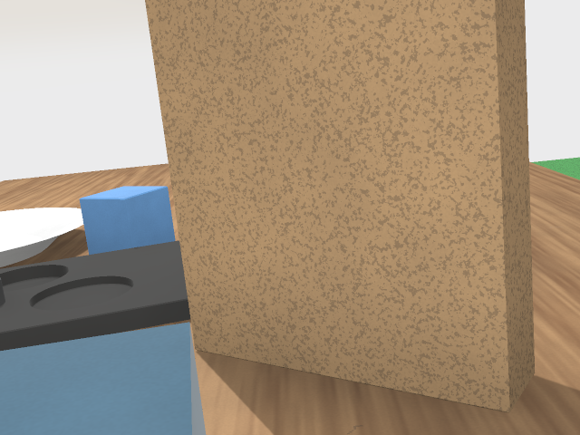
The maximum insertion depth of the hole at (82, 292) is 0.004 m.
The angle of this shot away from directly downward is 78°.
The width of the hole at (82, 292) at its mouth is 0.049 m.
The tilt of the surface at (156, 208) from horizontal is 90°.
